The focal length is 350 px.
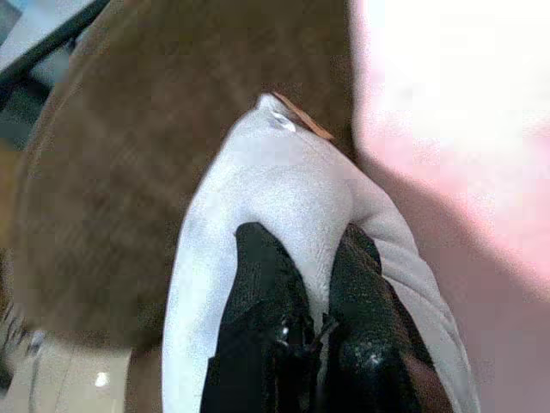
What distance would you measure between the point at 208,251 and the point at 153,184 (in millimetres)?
415

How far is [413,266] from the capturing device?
0.105 meters

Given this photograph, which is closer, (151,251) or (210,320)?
(210,320)

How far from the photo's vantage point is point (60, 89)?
474mm

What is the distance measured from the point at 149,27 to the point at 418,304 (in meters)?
0.426

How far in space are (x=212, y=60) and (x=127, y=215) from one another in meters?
0.259

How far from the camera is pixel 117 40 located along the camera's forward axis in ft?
1.388

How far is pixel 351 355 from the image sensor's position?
0.192 ft

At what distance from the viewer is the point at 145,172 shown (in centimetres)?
48.6

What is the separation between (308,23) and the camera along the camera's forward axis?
1.070 feet

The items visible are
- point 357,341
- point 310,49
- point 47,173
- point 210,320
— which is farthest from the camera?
point 47,173

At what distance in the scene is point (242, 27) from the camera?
1.172ft

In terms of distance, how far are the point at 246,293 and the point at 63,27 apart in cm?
67.4

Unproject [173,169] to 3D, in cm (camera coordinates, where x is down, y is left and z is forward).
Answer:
(-4.8, 14.2, 48.2)

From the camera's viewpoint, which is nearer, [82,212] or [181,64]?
[181,64]

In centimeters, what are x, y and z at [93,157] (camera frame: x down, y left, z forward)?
(-6.3, 25.0, 47.6)

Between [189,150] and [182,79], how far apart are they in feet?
0.296

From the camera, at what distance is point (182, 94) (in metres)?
0.419

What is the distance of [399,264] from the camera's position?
10.1 cm

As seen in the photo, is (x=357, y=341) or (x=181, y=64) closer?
(x=357, y=341)

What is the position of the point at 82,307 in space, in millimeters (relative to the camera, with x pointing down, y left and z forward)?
(151, 285, 514)

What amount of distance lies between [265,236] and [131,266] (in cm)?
51.6

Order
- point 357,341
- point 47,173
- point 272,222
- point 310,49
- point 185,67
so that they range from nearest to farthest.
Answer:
point 357,341
point 272,222
point 310,49
point 185,67
point 47,173
